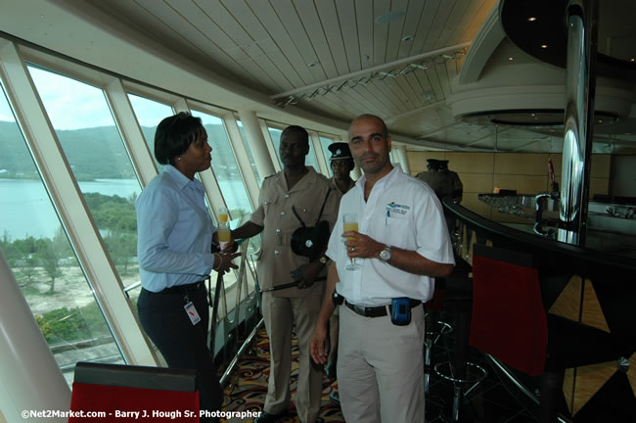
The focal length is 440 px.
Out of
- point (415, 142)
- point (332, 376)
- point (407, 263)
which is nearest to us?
point (407, 263)

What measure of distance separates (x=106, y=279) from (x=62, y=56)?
2.01 meters

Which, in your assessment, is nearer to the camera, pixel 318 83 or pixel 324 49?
pixel 324 49

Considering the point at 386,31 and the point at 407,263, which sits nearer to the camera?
the point at 407,263

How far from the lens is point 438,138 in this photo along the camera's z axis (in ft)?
57.4

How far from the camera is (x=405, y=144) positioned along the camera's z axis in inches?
791

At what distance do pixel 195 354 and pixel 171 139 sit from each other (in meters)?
1.04

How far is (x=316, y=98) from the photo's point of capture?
895cm

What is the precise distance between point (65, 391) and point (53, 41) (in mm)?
2907

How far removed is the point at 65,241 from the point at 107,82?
2075 mm

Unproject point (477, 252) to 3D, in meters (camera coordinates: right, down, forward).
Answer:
(0.98, 0.25, 2.66)

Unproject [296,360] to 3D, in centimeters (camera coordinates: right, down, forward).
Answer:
(-20, 139, 405)

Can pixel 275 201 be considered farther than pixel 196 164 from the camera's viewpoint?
Yes

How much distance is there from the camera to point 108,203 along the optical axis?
4.06 metres

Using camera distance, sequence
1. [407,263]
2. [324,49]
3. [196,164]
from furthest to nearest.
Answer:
[324,49], [196,164], [407,263]

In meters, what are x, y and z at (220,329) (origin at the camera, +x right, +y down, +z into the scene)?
(-0.82, 0.99, 3.67)

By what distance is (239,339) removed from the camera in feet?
13.6

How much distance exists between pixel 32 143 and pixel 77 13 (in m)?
1.05

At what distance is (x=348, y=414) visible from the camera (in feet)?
6.86

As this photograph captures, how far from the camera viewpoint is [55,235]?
132 inches

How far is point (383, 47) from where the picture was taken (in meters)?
5.95

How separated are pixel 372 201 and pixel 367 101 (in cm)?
838

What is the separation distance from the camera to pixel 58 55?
3.80 meters
